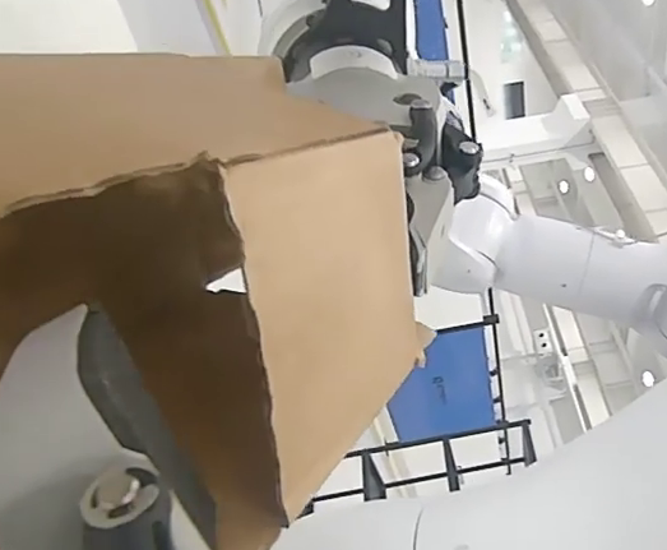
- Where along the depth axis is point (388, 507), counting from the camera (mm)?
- Depth: 540 mm.
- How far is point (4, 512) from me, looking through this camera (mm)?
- About 81 mm.
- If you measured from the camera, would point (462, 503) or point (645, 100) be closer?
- It looks like point (462, 503) is nearer.
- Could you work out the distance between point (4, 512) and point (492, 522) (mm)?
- They're about 451 mm apart.
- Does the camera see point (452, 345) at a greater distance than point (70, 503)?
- yes
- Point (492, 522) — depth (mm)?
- 464 mm from the camera.
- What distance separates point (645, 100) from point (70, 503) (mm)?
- About 6704 mm, straight-line.
